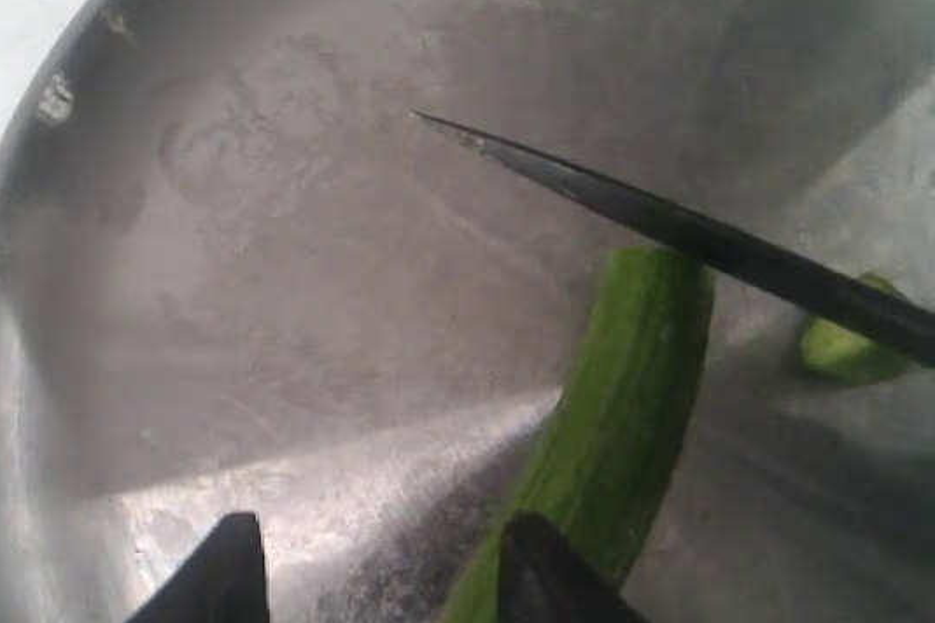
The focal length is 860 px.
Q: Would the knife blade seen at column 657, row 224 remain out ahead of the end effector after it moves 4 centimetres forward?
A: yes
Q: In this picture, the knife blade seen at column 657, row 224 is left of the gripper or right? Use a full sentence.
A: With respect to the fingers, the knife blade seen at column 657, row 224 is located on the right.
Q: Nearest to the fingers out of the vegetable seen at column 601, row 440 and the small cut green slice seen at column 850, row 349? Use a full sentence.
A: Of the vegetable seen at column 601, row 440 and the small cut green slice seen at column 850, row 349, the fingers are closer to the vegetable.
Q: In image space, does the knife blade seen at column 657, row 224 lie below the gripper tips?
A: No.
